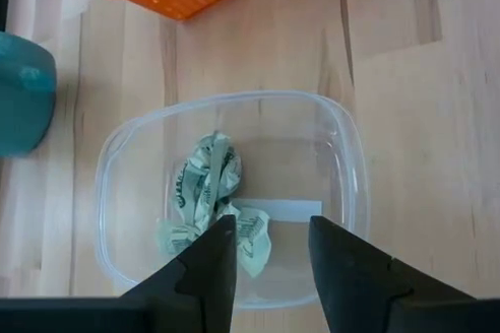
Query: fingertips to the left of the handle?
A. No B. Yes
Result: A
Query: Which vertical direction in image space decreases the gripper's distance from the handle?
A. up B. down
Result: A
